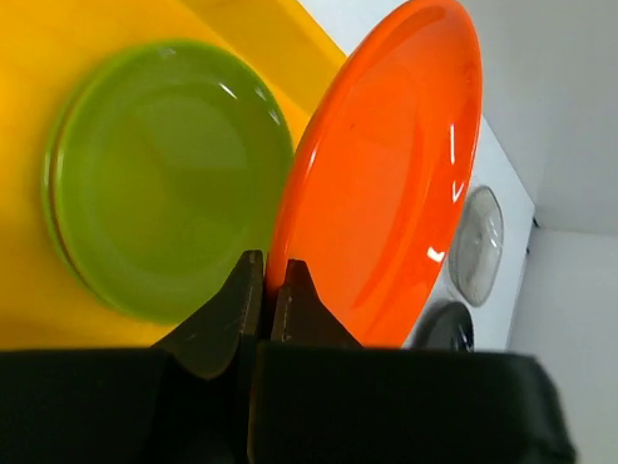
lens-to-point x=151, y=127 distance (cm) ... 25.5
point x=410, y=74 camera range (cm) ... 18.3
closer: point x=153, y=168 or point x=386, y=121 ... point x=386, y=121
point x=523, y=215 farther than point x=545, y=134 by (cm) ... 17.2
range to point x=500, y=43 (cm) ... 49.9
